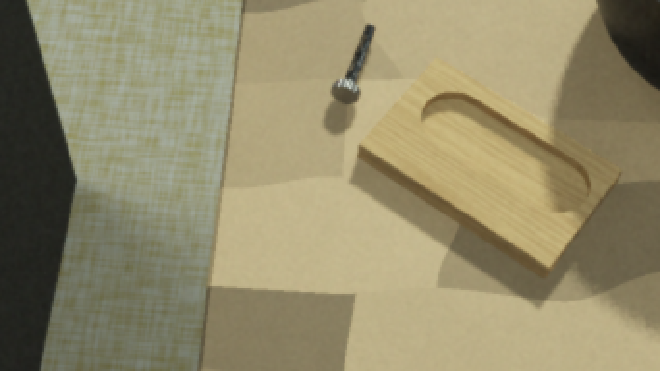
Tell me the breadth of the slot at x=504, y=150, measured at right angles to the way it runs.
3.3 centimeters
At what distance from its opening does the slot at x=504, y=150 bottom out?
0.6 centimeters
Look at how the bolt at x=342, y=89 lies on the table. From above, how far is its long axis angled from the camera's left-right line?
72°
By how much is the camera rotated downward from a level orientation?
59°
